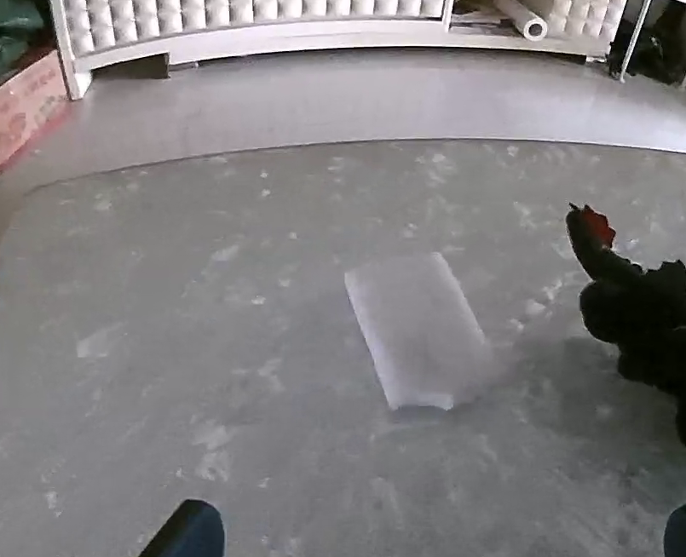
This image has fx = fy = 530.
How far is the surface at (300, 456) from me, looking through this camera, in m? 0.233 meters
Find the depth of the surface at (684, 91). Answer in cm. 145.4 centimeters
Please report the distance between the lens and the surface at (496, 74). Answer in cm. 137.3 centimeters
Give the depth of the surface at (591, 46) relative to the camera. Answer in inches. 56.3 inches
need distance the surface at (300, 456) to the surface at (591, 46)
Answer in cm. 166.7 centimeters
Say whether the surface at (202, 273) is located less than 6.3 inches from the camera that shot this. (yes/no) no
